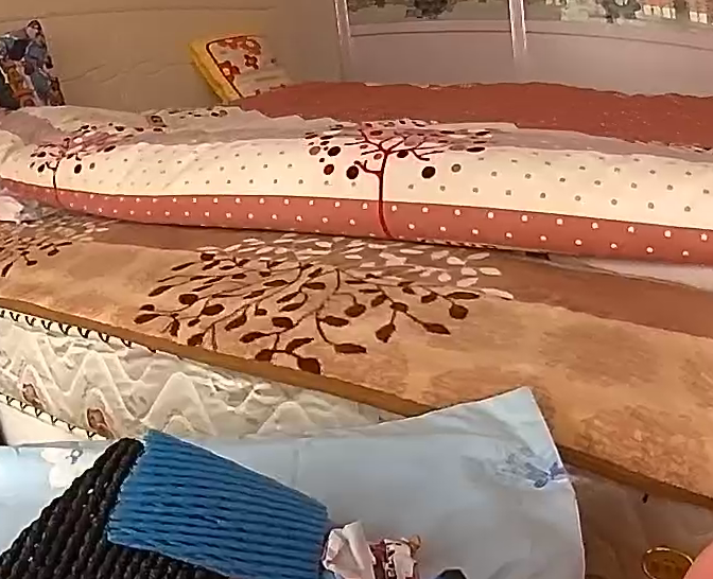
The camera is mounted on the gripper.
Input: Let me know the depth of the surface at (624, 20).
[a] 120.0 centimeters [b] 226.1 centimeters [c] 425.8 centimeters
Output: b
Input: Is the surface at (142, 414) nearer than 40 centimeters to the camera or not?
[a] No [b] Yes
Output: a
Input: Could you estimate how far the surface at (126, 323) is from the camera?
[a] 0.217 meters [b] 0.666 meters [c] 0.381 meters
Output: b
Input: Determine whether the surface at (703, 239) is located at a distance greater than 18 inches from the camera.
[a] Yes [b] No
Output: a
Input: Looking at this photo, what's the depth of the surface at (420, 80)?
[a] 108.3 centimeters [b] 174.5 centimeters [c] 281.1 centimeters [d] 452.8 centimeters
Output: c
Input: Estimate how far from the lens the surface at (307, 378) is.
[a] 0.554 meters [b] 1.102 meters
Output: a
